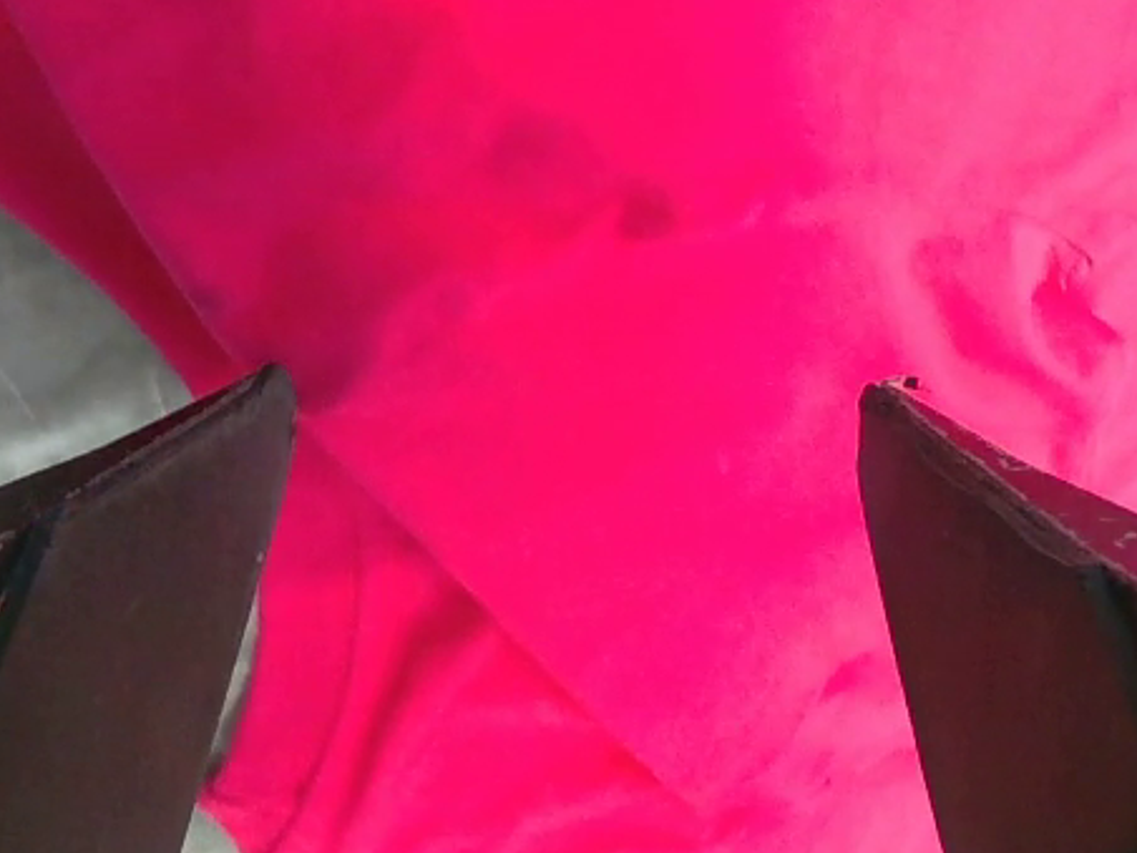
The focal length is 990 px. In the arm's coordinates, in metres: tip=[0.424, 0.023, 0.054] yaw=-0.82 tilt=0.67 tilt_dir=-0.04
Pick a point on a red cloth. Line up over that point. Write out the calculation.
Red cloth: pixel (599, 127)
Spot straight below the gripper: (490, 319)
Offset right in the image ≈ 0.022 m
Offset up in the image ≈ 0.033 m
Image right, in the arm's axes = (cos(yaw), sin(yaw)) = (cos(-0.82), sin(-0.82)) = (0.682, -0.731)
Image up, in the arm's axes = (-sin(yaw), cos(yaw)) = (0.731, 0.682)
Move = offset right * image right + offset up * image up = 0.022 * (0.682, -0.731) + 0.033 * (0.731, 0.682) = (0.039, 0.006) m
Target = tip + move = (0.424, 0.023) + (0.039, 0.006) = (0.463, 0.029) m
Distance to move = sqrt(0.039^2 + 0.006^2) = 0.039 m
Lined up before moving (within 0.02 m)? 0.039 >= 0.02, so no
